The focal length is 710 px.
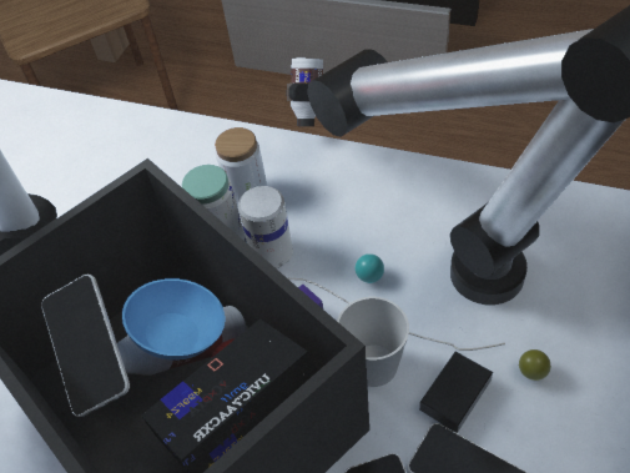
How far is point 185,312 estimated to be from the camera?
89.8cm

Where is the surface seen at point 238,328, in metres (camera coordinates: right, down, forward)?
(-0.101, 0.123, 0.945)

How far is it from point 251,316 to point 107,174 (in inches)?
17.31

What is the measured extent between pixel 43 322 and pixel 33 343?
0.117ft

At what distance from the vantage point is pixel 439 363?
37.85 inches

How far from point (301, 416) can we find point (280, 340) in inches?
4.23

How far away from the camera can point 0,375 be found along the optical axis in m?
0.753

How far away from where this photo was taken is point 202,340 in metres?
0.869

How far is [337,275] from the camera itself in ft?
3.491

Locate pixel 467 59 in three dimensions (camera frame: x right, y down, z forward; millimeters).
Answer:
(156, -182, 741)

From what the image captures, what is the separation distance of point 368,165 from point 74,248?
0.507 m

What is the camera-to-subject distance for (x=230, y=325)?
93.8cm

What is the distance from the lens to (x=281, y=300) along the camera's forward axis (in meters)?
0.820

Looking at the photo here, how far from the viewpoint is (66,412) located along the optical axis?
958 millimetres

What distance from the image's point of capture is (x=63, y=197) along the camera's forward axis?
1.210 metres

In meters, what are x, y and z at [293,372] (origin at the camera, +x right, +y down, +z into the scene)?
(-0.023, 0.148, 0.775)
